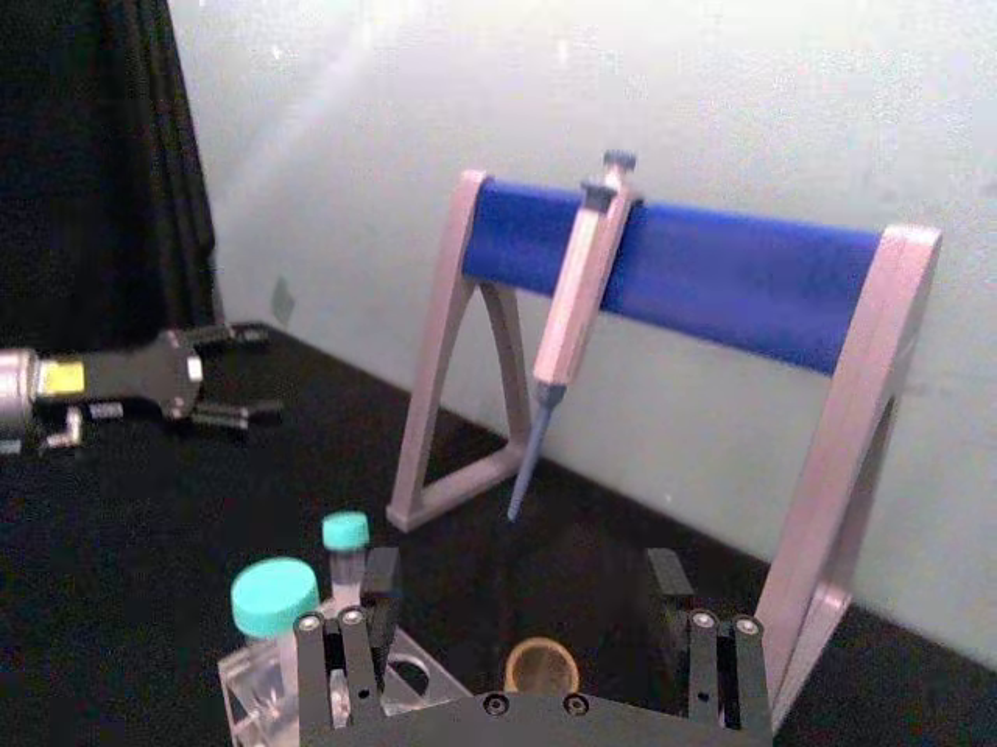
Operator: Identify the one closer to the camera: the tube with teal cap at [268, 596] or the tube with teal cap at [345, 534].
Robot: the tube with teal cap at [268, 596]
